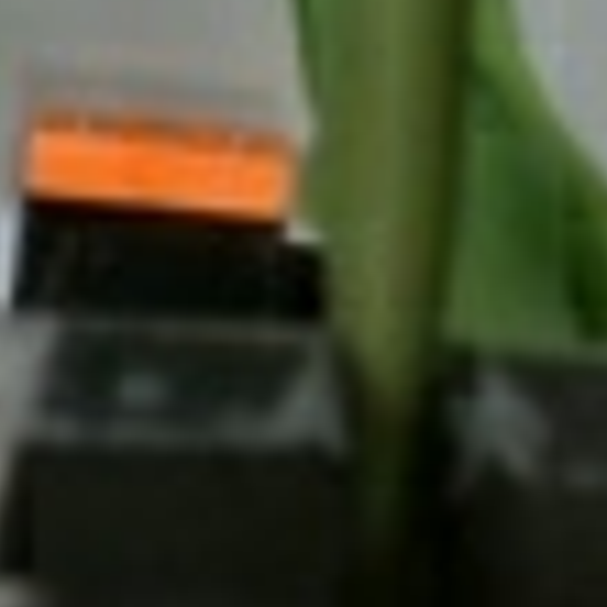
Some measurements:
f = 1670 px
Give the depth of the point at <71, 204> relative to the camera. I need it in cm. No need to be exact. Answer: 36 cm
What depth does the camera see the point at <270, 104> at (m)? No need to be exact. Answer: 0.37 m
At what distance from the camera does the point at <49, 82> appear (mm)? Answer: 366 mm
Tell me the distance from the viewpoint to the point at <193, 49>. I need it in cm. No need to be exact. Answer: 36 cm
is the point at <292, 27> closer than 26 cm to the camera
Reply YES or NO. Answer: NO
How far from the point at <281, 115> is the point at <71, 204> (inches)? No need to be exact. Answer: 2 in
